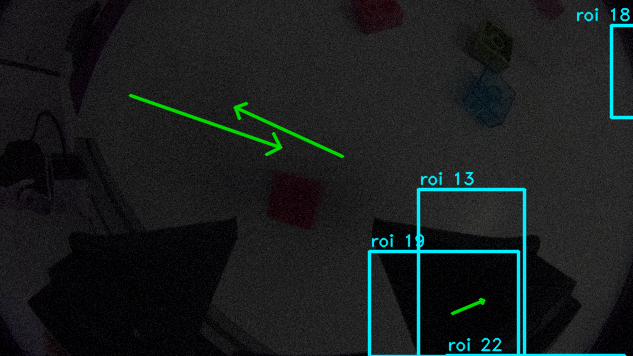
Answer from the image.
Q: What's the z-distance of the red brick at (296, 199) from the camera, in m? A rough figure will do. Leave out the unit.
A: 0.14
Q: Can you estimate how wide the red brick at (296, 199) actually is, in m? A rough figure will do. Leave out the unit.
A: 0.03
